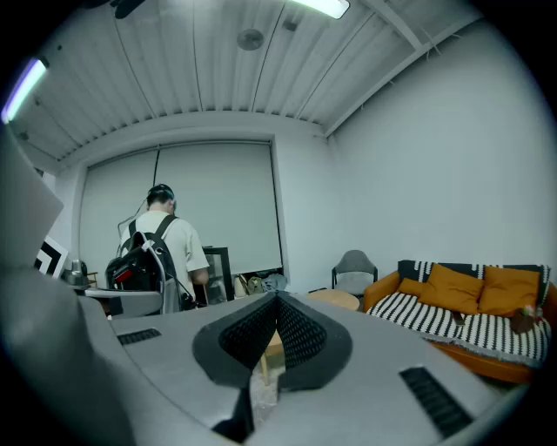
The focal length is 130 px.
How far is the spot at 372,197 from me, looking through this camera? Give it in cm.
About 148.6 centimeters
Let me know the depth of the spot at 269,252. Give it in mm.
About 1768 millimeters
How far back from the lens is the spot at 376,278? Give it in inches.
About 45.6 inches
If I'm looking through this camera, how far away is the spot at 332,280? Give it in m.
About 1.373 meters
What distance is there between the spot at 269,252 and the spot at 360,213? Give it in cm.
About 139.0 centimeters
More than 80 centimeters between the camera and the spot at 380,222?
Yes
